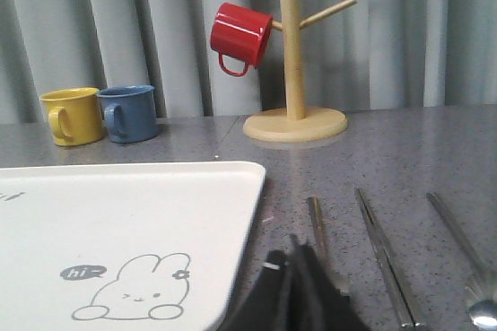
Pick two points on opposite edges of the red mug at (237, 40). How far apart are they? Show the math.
Actual size: about 7.3 cm
Edges: (211, 33), (265, 49)
Size in pixels = sqrt((265 - 211)^2 + (49 - 33)^2) = 56 px
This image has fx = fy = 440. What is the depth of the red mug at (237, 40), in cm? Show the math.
Depth = focal length * actual size / size in pixels = 440 * 7.3 / 56 = 57.4 cm
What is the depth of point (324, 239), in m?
0.335
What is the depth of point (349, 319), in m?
0.079
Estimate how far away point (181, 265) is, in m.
0.314
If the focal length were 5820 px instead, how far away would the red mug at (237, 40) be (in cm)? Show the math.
Depth = focal length * actual size / size in pixels = 5820 * 7.3 / 56 = 758.7 cm
